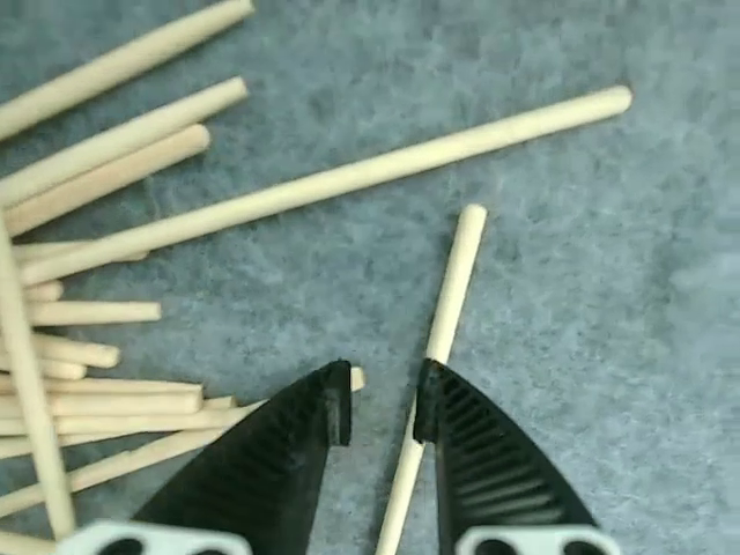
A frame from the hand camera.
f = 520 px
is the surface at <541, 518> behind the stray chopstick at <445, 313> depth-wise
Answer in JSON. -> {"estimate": false}
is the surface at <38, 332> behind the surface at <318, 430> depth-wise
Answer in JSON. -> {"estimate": true}
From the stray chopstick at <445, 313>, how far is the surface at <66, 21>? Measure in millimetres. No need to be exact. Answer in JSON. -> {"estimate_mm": 104}
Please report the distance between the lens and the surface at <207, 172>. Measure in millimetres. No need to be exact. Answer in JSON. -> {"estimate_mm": 118}
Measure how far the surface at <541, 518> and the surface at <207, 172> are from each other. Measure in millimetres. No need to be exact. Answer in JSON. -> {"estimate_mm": 96}
